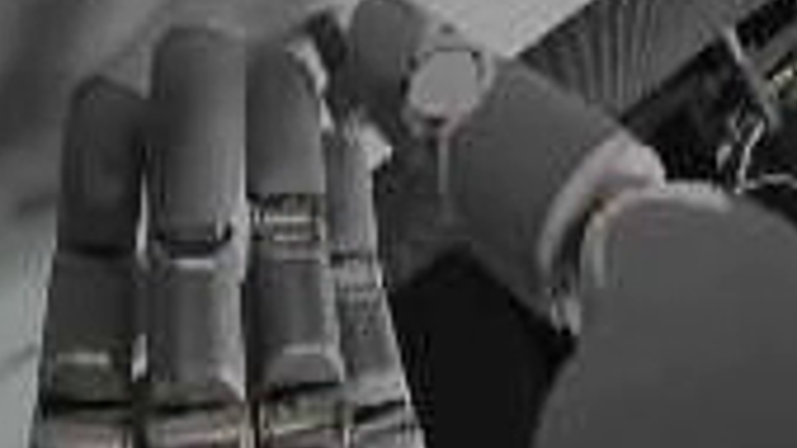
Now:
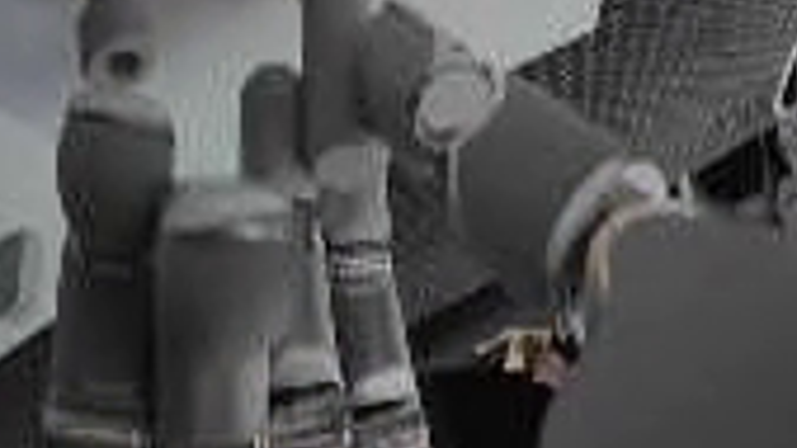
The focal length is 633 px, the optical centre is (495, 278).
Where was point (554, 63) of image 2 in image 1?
out of view
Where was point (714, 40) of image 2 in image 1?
out of view
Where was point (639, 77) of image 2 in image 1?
out of view
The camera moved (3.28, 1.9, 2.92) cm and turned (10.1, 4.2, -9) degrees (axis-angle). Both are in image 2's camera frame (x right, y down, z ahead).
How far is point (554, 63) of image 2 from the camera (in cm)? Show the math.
Match in image 1: out of view, so can't triangulate
Depth: about 26.1 cm
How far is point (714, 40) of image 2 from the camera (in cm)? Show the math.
Match in image 1: out of view, so can't triangulate
Depth: about 31.5 cm
